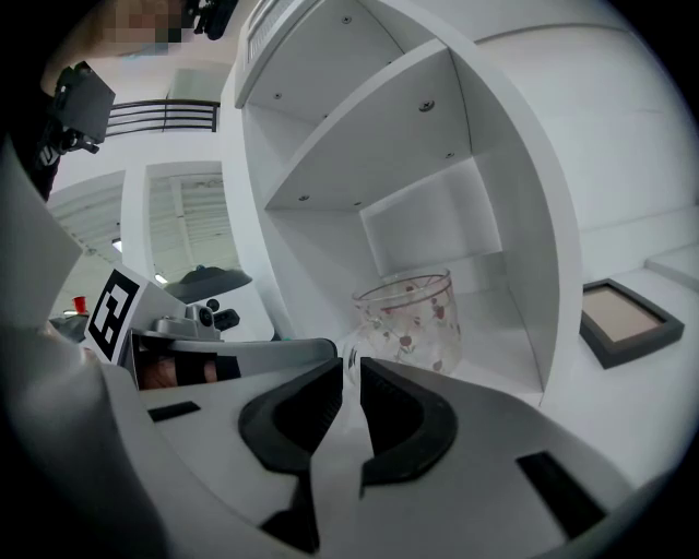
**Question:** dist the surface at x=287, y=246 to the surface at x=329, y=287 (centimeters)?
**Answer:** 9.5 cm

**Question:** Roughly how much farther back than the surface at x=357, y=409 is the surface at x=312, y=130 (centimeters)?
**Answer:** 16.0 cm

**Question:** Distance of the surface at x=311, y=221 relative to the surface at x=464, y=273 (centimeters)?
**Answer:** 29.1 cm

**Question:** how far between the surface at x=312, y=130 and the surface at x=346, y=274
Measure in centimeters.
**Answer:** 34.3 cm

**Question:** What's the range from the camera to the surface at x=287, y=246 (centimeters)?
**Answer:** 23.0 cm

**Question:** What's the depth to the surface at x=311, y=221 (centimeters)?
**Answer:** 26.9 cm

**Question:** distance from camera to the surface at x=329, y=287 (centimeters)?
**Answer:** 27.5 cm

